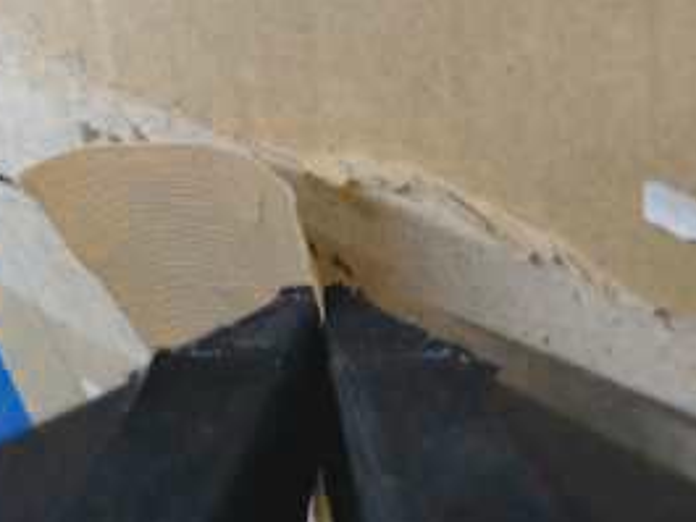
[INFO] camera depth of point 686,35: 0.110 m
[INFO] point 77,27 observed depth: 0.183 m
[INFO] camera depth of point 156,43: 0.170 m
